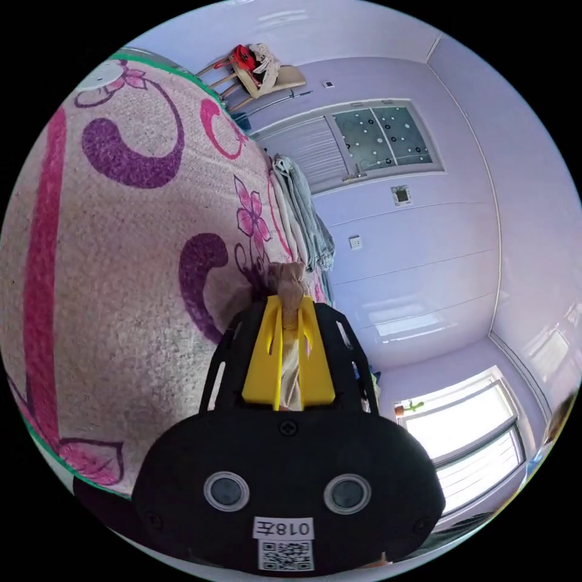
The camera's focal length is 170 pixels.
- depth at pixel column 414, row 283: 2261 mm
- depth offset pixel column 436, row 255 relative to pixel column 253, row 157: 1579 mm
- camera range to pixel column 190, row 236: 194 mm
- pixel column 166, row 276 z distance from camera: 152 mm
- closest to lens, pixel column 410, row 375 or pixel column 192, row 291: pixel column 192, row 291
